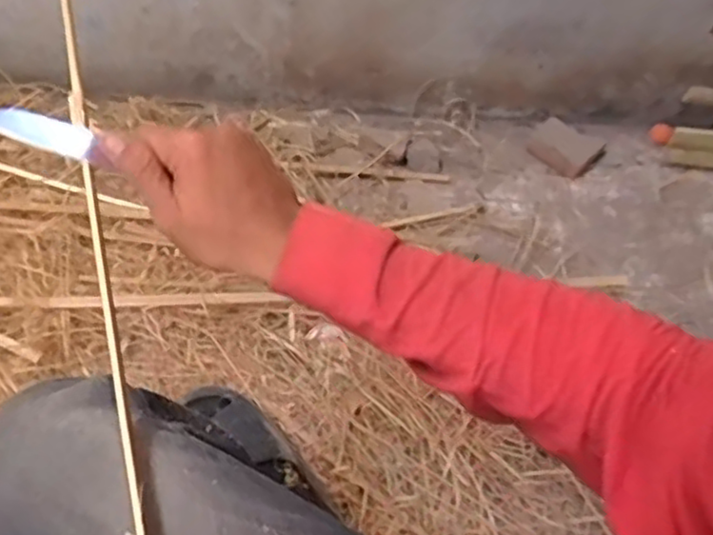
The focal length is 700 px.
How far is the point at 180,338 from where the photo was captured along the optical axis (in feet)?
3.12

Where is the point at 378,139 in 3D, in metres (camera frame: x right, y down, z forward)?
(0.034, -0.211, 1.156)

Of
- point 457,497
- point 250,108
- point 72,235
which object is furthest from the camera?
point 250,108

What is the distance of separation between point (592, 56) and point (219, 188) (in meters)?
0.91

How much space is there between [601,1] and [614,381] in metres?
0.83

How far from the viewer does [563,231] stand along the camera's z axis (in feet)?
3.71

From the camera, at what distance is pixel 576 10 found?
3.533 ft

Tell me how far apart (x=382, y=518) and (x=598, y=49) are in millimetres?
793

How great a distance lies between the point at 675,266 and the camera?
114.0cm

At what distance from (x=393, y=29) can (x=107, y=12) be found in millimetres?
456

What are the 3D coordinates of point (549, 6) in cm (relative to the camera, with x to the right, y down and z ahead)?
(28.5, -38.9, 106.4)

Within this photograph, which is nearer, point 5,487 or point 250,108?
point 5,487

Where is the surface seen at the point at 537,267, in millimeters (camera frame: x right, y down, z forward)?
(276, -1, 1106)

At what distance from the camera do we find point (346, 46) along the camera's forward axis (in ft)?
3.71

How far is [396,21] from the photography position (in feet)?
3.60

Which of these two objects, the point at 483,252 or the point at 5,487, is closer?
the point at 5,487

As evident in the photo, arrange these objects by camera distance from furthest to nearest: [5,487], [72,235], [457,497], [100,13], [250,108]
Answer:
1. [250,108]
2. [100,13]
3. [72,235]
4. [457,497]
5. [5,487]

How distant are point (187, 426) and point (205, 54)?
834 mm

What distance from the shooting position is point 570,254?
1.11 m

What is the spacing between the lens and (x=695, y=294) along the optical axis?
1103 mm

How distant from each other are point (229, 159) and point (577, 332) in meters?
0.23

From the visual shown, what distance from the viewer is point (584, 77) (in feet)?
3.90

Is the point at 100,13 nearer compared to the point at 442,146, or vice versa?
the point at 100,13
